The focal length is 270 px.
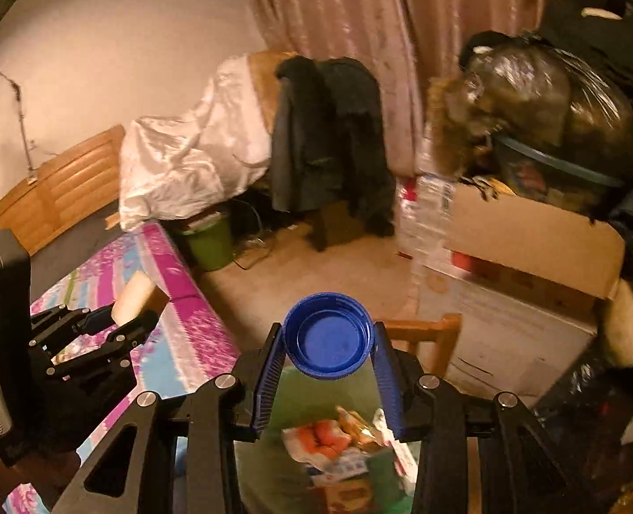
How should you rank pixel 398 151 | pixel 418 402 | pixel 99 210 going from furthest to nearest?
pixel 99 210, pixel 398 151, pixel 418 402

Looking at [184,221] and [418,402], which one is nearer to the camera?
[418,402]

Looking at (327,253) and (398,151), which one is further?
(327,253)

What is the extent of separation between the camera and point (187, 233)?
133.4 centimetres

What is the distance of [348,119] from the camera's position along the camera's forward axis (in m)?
1.014

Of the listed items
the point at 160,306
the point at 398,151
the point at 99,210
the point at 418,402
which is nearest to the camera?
the point at 418,402

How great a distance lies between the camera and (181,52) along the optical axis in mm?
1461

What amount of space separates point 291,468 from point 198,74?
232.5cm

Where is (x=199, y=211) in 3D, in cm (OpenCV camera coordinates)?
(-61.6, -24.1, 132.1)

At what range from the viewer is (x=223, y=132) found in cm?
143.5

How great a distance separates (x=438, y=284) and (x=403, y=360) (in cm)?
61.7

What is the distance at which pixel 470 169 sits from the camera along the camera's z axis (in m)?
0.545

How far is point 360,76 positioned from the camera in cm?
99.3

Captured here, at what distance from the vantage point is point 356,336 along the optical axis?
0.122 meters

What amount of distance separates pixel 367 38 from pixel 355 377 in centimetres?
150.5

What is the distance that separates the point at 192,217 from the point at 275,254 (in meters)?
0.527

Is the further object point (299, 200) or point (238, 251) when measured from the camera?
point (238, 251)

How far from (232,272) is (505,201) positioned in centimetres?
138.3

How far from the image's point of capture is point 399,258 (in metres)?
1.410

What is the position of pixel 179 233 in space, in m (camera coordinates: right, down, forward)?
(-0.741, -0.128, 1.335)

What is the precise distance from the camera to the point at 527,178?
37.3 centimetres

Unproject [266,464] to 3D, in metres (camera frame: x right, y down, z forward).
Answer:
(-0.067, 0.264, 0.270)

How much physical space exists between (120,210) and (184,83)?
1.152m
